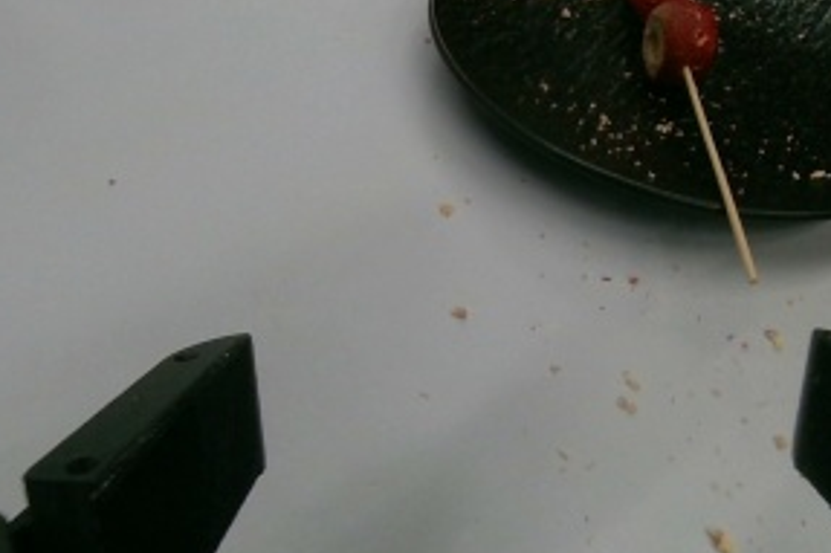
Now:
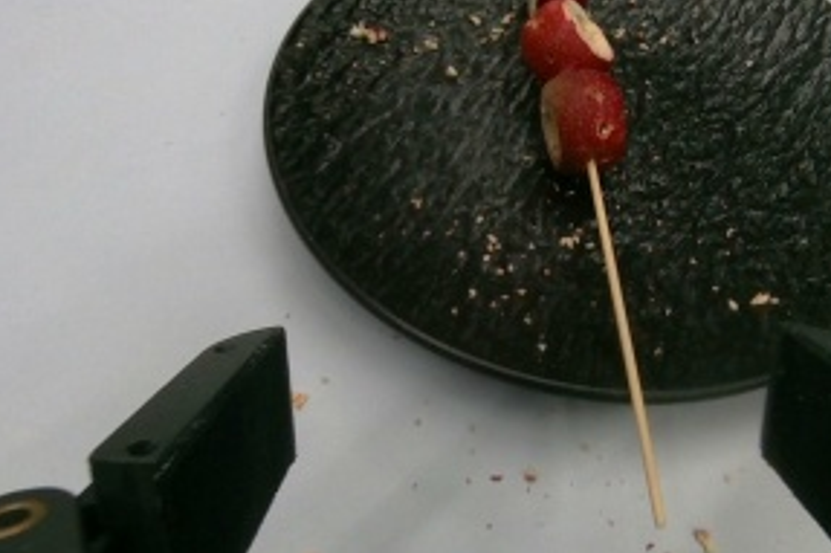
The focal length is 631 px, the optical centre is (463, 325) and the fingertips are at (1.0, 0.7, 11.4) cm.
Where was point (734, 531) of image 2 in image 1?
[797, 335]
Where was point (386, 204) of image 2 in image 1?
[522, 83]
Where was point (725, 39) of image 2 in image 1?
[781, 19]
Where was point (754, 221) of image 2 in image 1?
[809, 134]
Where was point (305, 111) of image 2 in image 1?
[459, 14]
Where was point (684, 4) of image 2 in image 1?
out of view
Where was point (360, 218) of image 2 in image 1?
[505, 85]
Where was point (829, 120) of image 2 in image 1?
out of view
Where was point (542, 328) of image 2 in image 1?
[649, 168]
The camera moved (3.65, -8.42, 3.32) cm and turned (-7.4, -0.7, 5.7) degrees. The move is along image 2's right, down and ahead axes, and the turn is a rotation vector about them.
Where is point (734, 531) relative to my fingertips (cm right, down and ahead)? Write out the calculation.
Match in image 1: (797, 335)
Lens distortion: small
With the camera's turn undone = (797, 335) rotated by (7.4, 0.7, -5.7) degrees = (806, 219)
Disparity in y = 219 − 531 = -312 px
Pixels from centre = 219 − 325 = -106 px
Depth = (focal length × move down − pixels from centre × move ahead) ÷ disparity = (631 × (-8.42) − (-106) × 3.32) ÷ (-312) = (-5313.02 − (-351.92)) ÷ (-312) = -4961.1 ÷ (-312) = 15.9 cm
Right of the camera = (x − centre x) × depth ÷ focal length = (734 − 463) × 15.9 ÷ 631 = 6.8 cm
Down from the camera = (y − centre y) × depth ÷ focal length = (531 − 325) × 15.9 ÷ 631 = 5.2 cm
Offset = (right, down, depth) − fingertips = (6.8, 5.2, 15.9) − (1.0, 0.7, 11.4) = (5.8, 4.5, 4.5) cm
Between the fingers? no
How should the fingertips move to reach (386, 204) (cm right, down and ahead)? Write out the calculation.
Match in image 1: (522, 83)
Lens distortion: small
With the camera's turn undone = (522, 83) rotated by (7.4, 0.7, -5.7) degrees = (504, -22)
Disparity in y = -22 − 204 = -226 px
Pixels from centre = -22 − 325 = -347 px
Depth = (focal length × move down − pixels from centre × move ahead) ÷ disparity = (631 × (-8.42) − (-347) × 3.32) ÷ (-226) = (-5313.02 − (-1152.04)) ÷ (-226) = -4160.98 ÷ (-226) = 18.4 cm
Right of the camera = (x − centre x) × depth ÷ focal length = (386 − 463) × 18.4 ÷ 631 = -2.2 cm
Down from the camera = (y − centre y) × depth ÷ focal length = (204 − 325) × 18.4 ÷ 631 = -3.5 cm
Offset = (right, down, depth) − fingertips = (-2.2, -3.5, 18.4) − (1.0, 0.7, 11.4) = (-3.2, -4.2, 7.0) cm
Between the fingers? no
